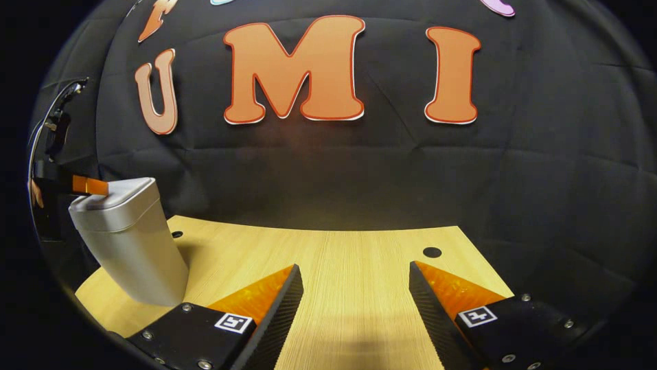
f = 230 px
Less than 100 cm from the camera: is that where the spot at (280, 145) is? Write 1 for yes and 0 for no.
1

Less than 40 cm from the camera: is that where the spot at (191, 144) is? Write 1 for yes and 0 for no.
0

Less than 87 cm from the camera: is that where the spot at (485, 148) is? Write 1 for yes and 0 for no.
1

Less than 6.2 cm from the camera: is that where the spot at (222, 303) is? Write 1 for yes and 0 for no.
0

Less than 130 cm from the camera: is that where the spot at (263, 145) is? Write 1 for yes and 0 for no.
1

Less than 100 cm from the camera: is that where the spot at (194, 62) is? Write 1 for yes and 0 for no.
1

